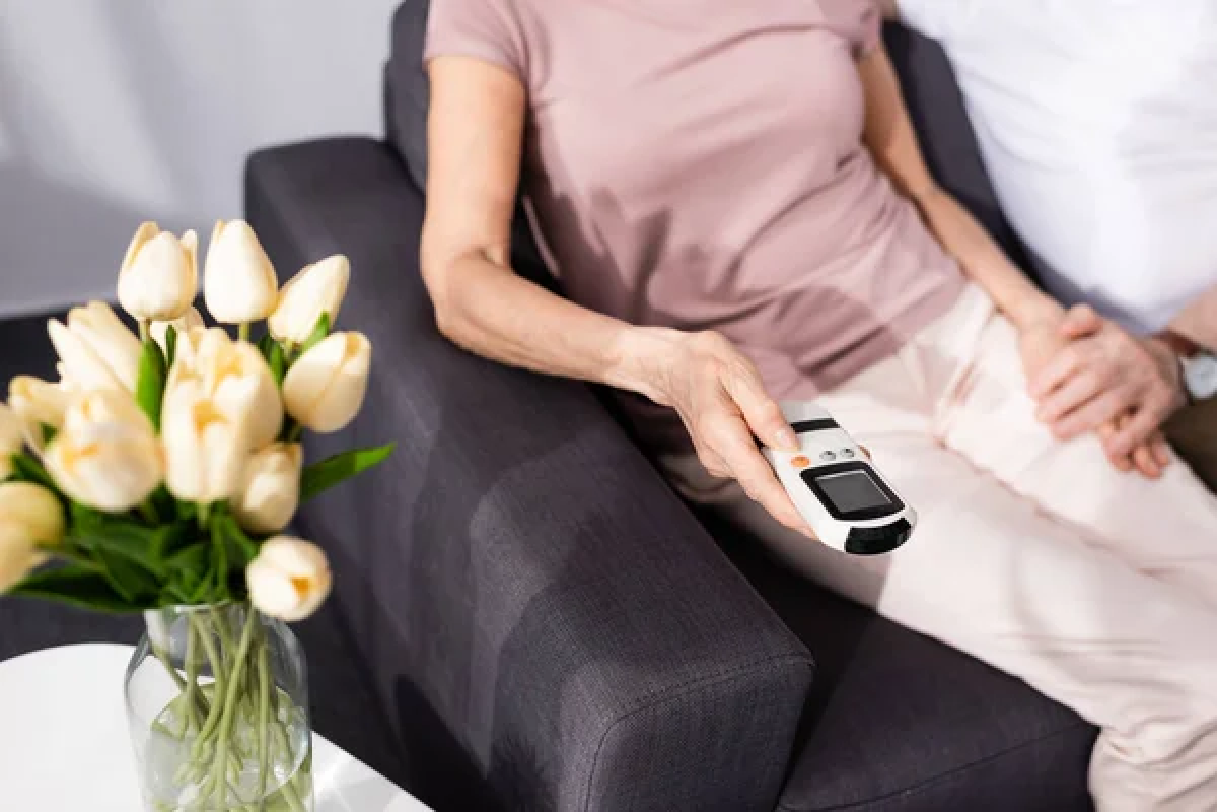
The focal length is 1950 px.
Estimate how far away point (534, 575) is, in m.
1.292
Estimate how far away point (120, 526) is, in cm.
100.4
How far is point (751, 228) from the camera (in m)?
1.539
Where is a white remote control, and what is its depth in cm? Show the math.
Pixel: (838, 486)
Opposite edges: (781, 409), (891, 551)
Size in pixels = √((891 - 781)² + (551 - 409)²) = 180 px
Actual size ≈ 11.5 cm
Depth = focal length · actual size / size in pixels = 1950 · 11.5 / 180 = 124.6 cm
